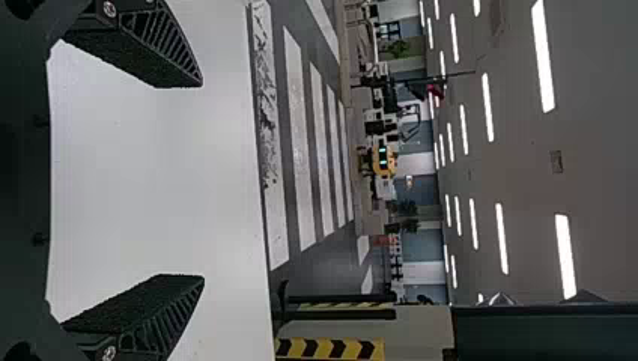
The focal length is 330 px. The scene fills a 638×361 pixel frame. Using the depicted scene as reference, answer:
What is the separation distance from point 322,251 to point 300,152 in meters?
1.28

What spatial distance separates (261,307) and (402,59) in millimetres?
10763

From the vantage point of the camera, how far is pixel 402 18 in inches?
392.83

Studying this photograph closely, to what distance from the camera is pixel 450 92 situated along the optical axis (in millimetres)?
8629

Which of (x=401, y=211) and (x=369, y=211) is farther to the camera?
(x=401, y=211)

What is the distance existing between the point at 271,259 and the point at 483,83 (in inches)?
215.46

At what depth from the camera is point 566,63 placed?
3.24 m

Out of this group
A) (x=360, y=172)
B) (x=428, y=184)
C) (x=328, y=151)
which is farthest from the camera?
(x=428, y=184)

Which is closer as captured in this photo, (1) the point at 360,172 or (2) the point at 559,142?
(2) the point at 559,142

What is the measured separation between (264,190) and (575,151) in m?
3.05

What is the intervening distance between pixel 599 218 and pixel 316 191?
2.76 metres

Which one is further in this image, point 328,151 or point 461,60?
point 461,60

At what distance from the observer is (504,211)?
5.59 metres

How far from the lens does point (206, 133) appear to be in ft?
1.51

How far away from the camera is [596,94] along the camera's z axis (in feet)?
9.21

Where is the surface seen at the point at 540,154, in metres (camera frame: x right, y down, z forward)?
(2.659, -0.306, 3.979)

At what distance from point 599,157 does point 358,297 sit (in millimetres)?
2427

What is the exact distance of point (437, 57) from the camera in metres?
9.55

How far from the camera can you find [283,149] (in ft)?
9.68

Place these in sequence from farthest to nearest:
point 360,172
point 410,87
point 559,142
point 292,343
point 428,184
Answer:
point 428,184, point 360,172, point 410,87, point 559,142, point 292,343

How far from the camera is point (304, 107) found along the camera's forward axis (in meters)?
3.73

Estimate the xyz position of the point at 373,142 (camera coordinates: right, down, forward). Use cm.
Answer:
(139.8, -103.9, 920.0)

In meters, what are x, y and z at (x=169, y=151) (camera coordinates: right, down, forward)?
(-0.182, -0.033, 0.383)
